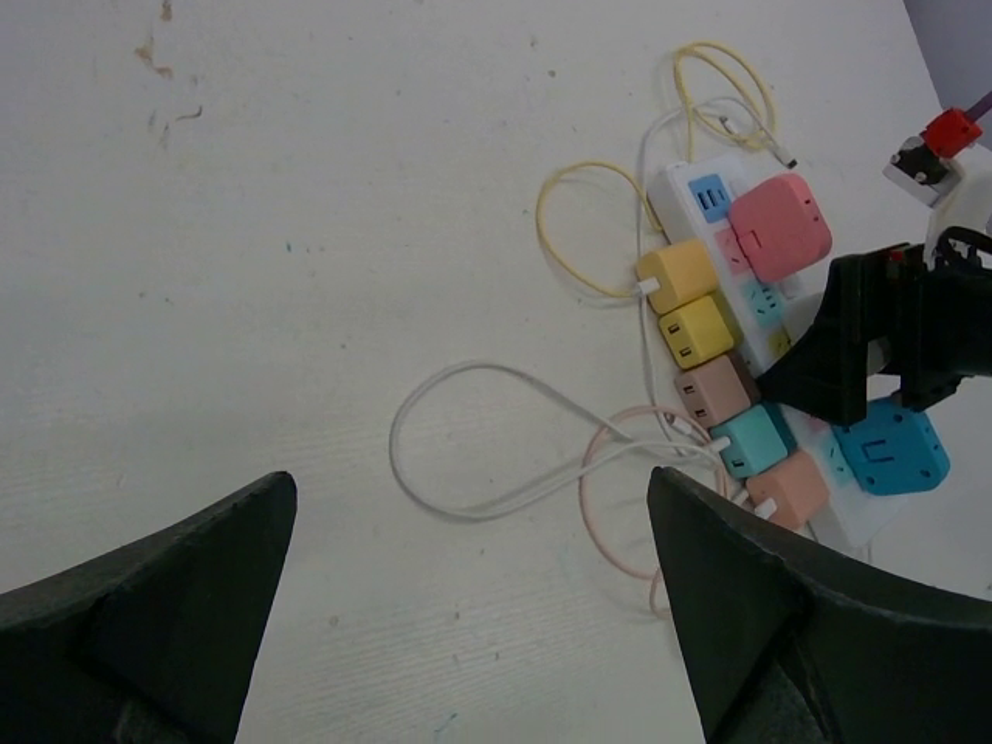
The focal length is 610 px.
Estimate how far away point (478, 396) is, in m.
0.362
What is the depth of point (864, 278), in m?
0.331
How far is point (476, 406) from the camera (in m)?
0.360
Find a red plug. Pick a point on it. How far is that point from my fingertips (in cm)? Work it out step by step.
Where the fingertips would meet: at (472, 477), depth ≈ 14.8 cm
Red plug: at (952, 130), depth ≈ 32.1 cm
Forward = object depth − fingertip depth = 32.1 − 14.8 = 17.3 cm
Right of the fingertips ≈ 24.8 cm
Down from the fingertips ≈ -15.7 cm
Straight-line distance = √(forward² + right² + down²) = √(17.3² + 24.8² + (-15.7)²) = 34.1 cm
